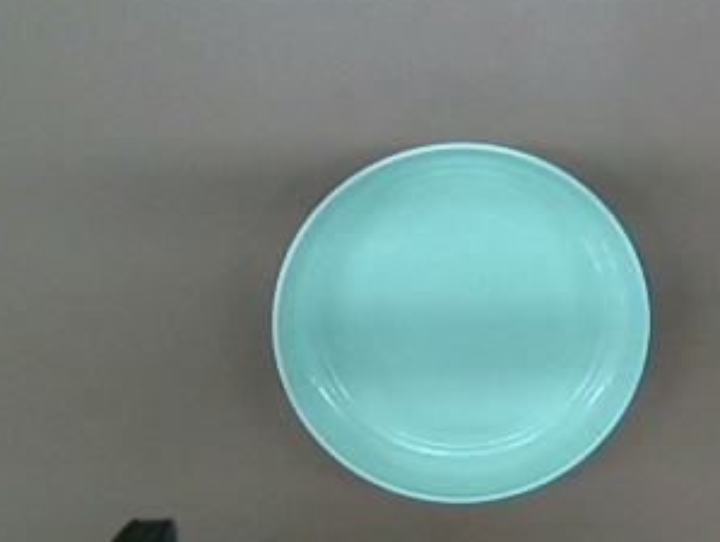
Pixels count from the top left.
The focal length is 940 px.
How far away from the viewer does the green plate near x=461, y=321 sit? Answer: It's about 51.5 centimeters away.
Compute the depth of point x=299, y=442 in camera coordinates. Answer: Approximately 54.6 centimeters.
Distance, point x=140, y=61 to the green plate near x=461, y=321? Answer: Estimated: 21.7 centimeters.
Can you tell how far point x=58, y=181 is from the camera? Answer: 52.0 centimeters.
